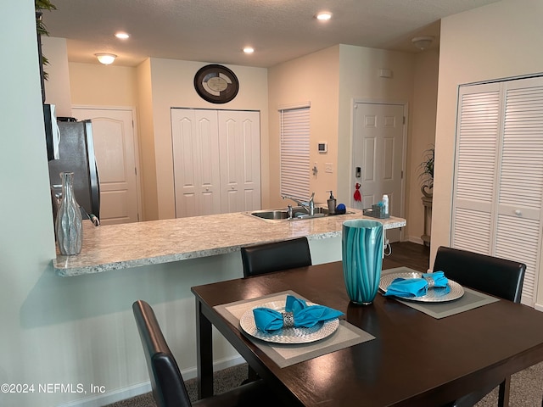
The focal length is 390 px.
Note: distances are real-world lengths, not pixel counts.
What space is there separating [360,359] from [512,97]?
298 cm

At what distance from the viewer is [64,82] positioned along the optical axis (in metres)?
4.14

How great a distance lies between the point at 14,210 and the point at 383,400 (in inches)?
68.0

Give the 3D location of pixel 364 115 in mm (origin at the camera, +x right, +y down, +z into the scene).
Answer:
(1160, -1096, 4898)

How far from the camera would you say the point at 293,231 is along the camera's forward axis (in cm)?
256

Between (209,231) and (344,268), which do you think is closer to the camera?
(344,268)

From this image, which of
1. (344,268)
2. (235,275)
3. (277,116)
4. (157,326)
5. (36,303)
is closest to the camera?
(157,326)

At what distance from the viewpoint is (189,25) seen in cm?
385

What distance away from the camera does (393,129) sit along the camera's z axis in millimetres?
5215

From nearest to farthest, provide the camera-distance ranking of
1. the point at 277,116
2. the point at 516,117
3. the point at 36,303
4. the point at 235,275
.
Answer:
the point at 36,303 < the point at 235,275 < the point at 516,117 < the point at 277,116

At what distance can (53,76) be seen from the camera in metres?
4.08

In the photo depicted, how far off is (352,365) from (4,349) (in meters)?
1.74

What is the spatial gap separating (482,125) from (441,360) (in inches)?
115

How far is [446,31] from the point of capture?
367 cm

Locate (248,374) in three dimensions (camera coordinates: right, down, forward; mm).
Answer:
(-142, 1044, 2396)

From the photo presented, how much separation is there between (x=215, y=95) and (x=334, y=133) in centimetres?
199

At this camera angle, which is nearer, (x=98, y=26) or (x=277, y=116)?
(x=98, y=26)

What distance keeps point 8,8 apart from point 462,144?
350cm

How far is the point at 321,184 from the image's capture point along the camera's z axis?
5086 mm

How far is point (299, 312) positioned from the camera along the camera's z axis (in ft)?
4.35

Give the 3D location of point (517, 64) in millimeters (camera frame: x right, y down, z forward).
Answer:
(1969, -1108, 3135)

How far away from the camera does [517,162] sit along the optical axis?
10.5 feet
